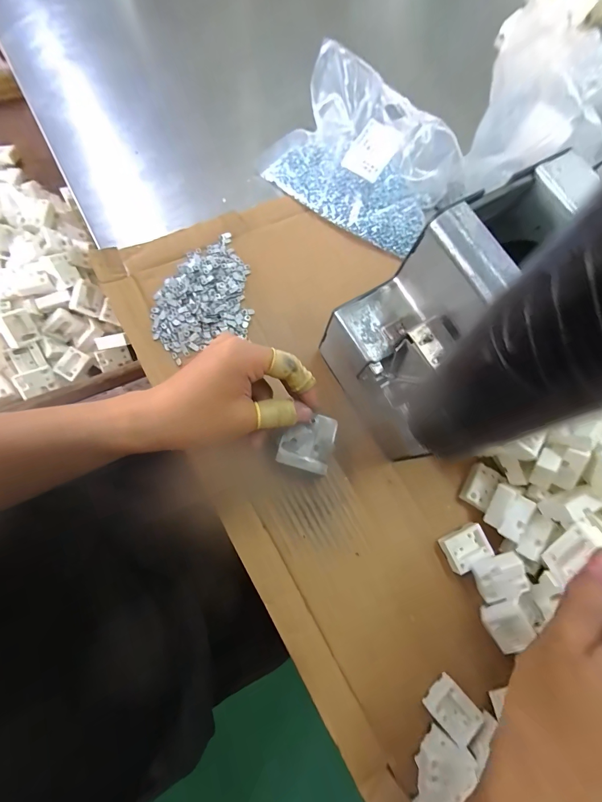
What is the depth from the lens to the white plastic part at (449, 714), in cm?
25.6
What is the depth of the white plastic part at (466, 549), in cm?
28.6
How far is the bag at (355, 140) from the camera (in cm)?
34.6
